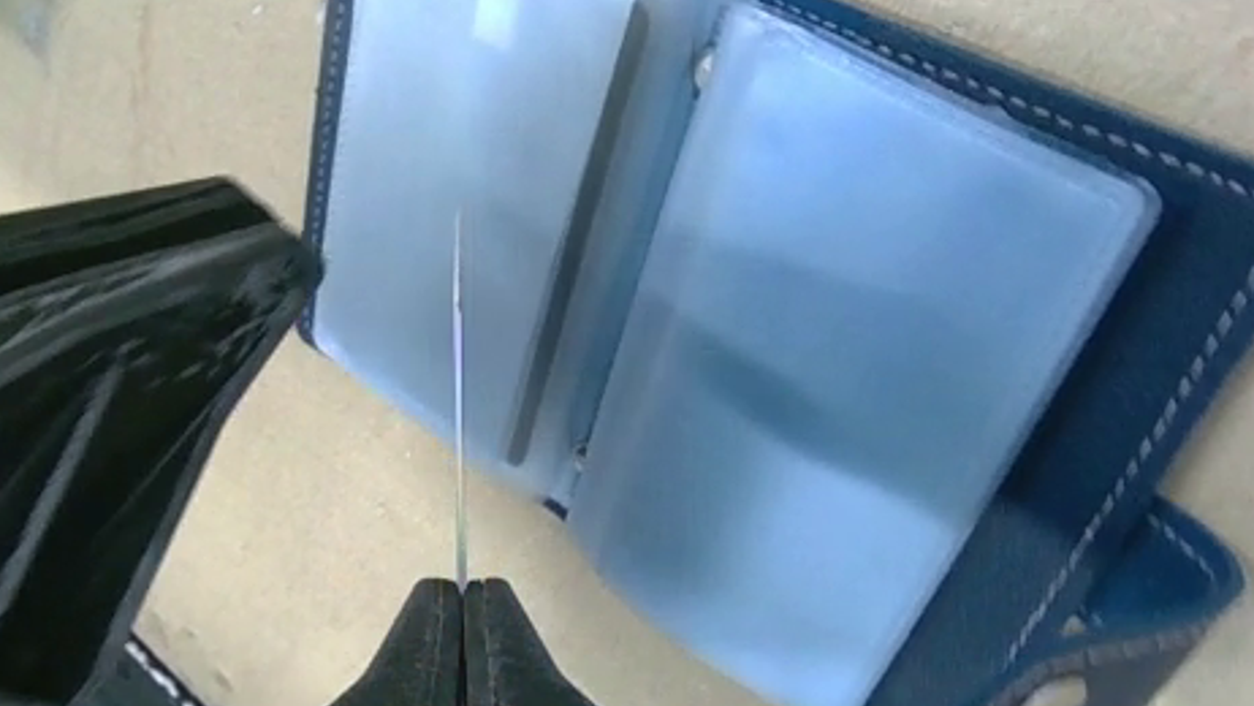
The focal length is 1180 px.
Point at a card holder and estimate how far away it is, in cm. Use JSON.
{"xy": [872, 289], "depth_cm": 15.5}
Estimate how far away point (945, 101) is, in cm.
14.0
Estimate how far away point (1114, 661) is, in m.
0.133
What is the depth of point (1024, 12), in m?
0.142
